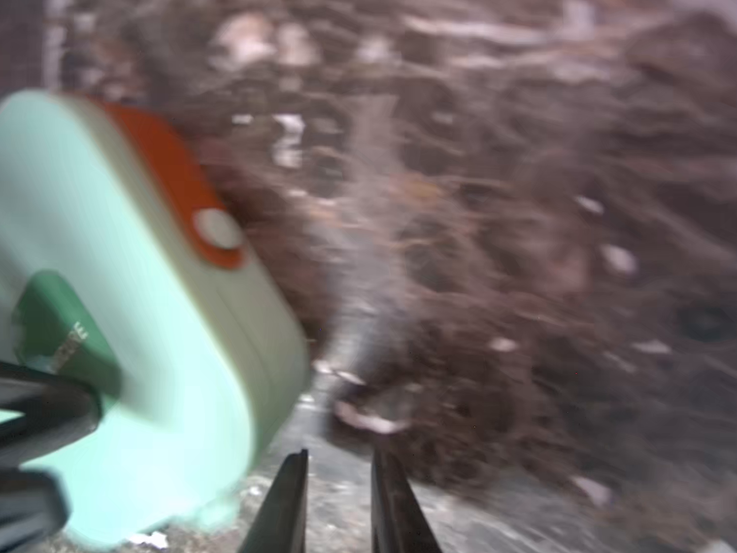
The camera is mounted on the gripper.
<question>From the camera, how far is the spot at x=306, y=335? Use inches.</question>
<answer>Roughly 3.9 in</answer>
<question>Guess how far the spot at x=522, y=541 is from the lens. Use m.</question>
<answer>Roughly 0.097 m</answer>
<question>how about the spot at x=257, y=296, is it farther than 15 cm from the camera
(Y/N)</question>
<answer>N</answer>
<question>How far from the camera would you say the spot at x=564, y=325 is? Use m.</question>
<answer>Roughly 0.081 m</answer>
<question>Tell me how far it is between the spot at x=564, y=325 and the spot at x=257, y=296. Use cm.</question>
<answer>Roughly 7.5 cm</answer>
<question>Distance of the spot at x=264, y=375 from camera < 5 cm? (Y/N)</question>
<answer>N</answer>
